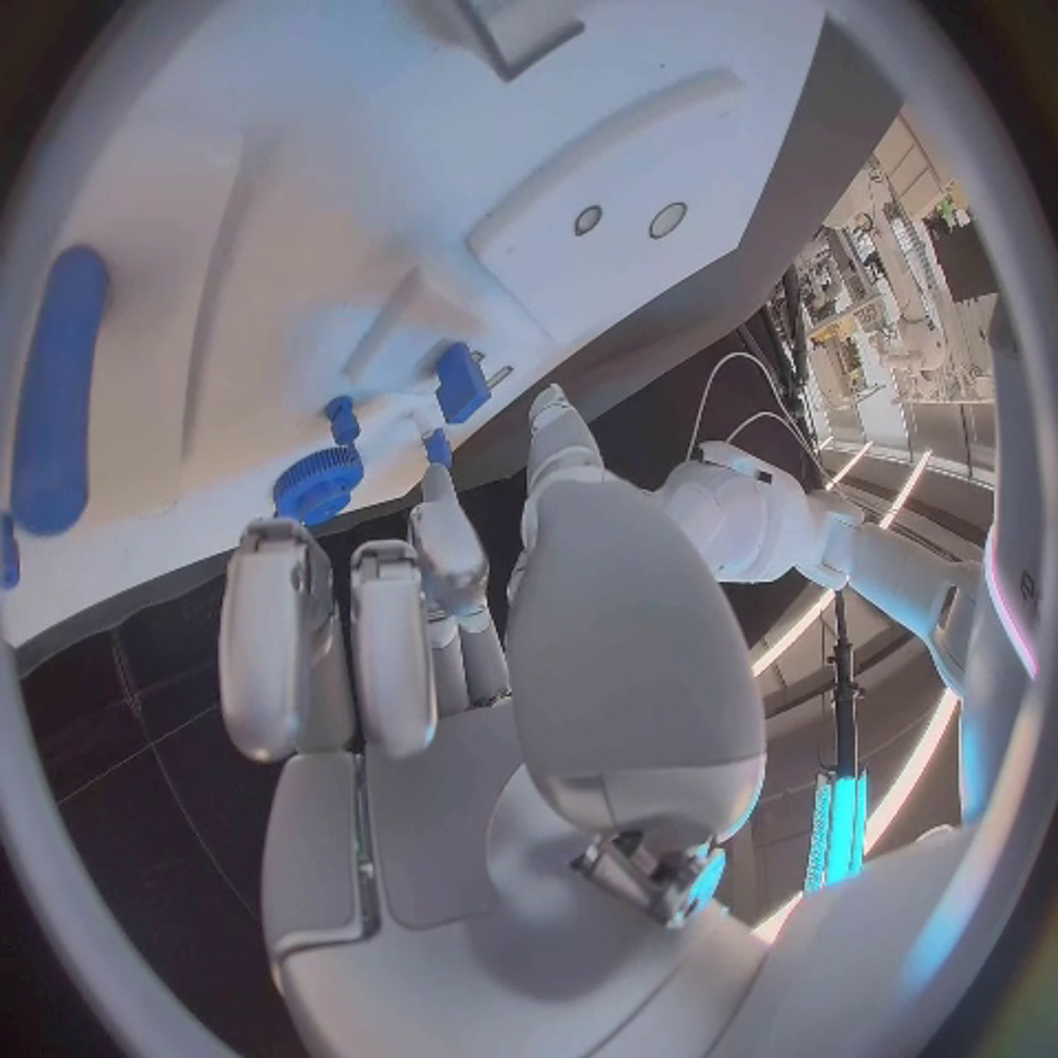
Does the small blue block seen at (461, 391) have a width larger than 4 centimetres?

Nope

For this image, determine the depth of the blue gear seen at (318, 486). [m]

0.153 metres

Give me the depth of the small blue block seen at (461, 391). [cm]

12.6 centimetres

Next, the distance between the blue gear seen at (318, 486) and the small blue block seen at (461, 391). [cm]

10.2 centimetres

